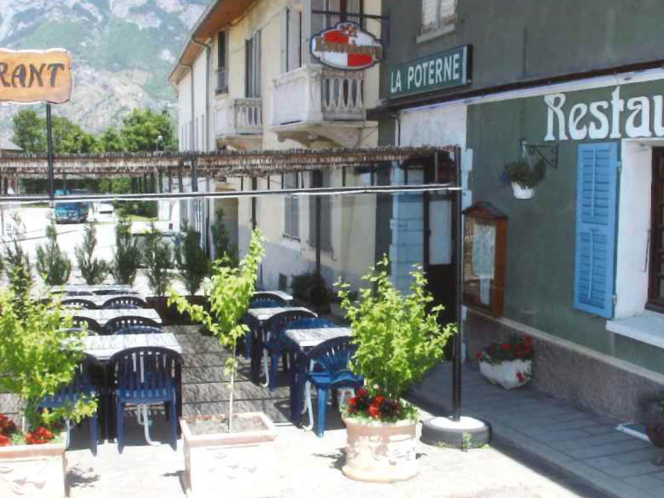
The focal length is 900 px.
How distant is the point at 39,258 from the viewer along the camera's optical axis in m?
17.1

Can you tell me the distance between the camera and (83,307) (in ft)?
38.8

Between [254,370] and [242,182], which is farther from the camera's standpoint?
[242,182]

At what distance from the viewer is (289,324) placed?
10516mm

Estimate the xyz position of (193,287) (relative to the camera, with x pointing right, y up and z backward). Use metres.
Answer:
(-2.62, -0.74, -17.06)

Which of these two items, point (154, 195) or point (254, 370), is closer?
point (154, 195)

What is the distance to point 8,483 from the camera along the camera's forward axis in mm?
6742

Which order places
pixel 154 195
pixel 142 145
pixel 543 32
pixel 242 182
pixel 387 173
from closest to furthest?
pixel 154 195 → pixel 543 32 → pixel 387 173 → pixel 242 182 → pixel 142 145

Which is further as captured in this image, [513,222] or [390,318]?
[513,222]

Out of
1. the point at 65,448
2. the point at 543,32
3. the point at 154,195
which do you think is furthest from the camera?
the point at 543,32

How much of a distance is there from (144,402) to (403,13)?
26.2ft

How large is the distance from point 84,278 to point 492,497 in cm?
1190

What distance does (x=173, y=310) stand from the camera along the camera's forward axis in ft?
51.7

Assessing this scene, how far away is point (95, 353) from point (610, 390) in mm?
5141

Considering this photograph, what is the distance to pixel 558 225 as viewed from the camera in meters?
9.98

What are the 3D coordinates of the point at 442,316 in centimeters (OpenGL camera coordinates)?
(158, -97, -1279)

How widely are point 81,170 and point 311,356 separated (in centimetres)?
535

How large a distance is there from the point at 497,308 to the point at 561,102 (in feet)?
9.00

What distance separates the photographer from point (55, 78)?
7.96 meters

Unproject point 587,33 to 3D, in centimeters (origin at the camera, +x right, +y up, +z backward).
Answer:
(270, 228, -941)

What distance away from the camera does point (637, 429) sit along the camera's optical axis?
8659 mm

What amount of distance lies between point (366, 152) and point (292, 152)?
3.18 feet

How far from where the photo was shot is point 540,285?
10376mm
